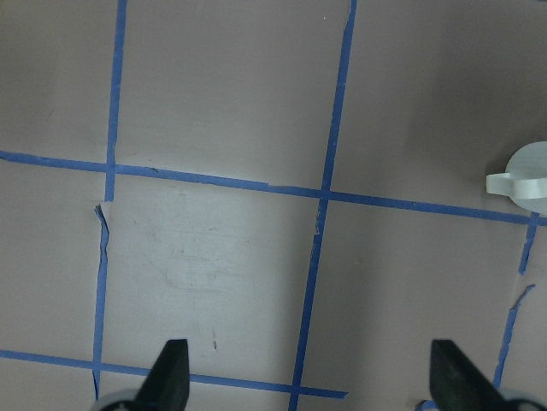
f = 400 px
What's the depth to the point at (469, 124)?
Approximately 43.6 cm.
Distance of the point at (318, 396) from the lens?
Approximately 48.0 cm.
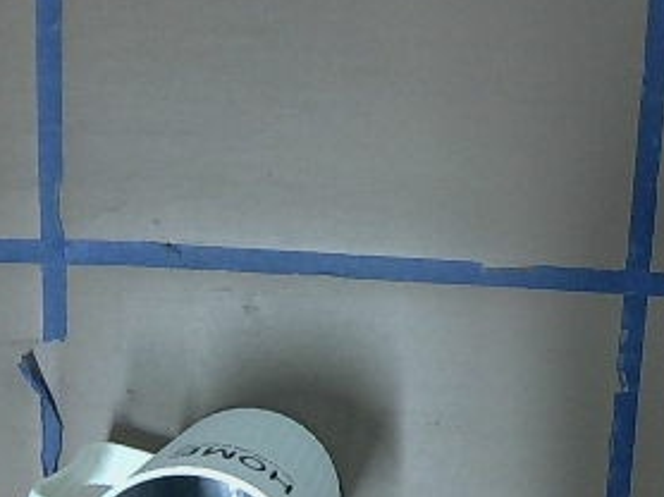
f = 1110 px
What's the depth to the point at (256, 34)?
Approximately 45.6 cm.
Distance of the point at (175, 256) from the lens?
Approximately 47.0 cm.
